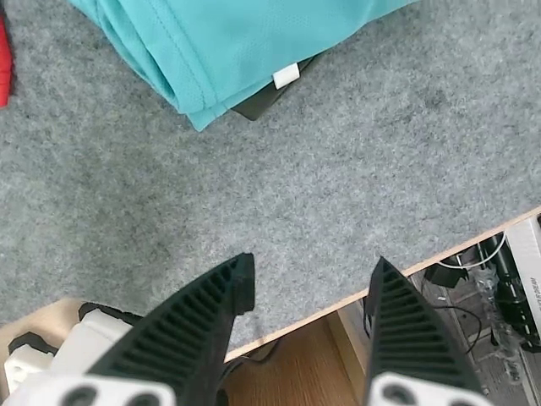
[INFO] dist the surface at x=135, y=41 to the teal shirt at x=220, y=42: 0.04 m
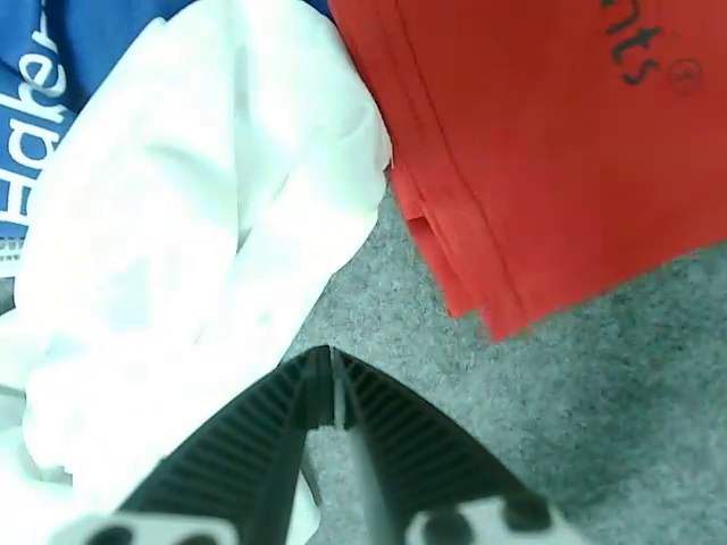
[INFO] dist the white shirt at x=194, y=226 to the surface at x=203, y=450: 0.07 m
